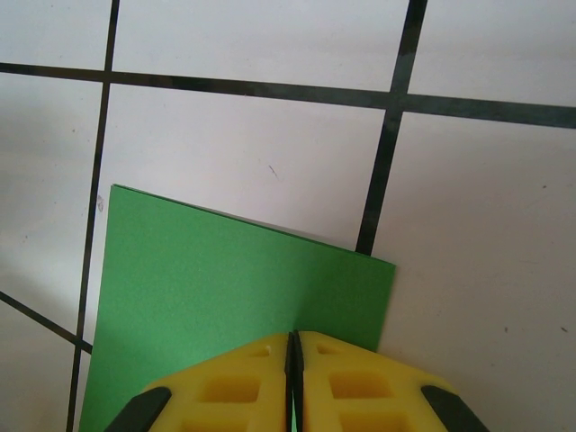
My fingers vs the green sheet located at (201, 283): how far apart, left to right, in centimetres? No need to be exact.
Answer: Left by 3 cm.
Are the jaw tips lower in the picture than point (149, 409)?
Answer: No.
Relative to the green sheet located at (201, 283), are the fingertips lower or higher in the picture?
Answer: Lower.
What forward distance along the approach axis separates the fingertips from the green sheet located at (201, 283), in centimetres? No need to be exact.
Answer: 2 cm.
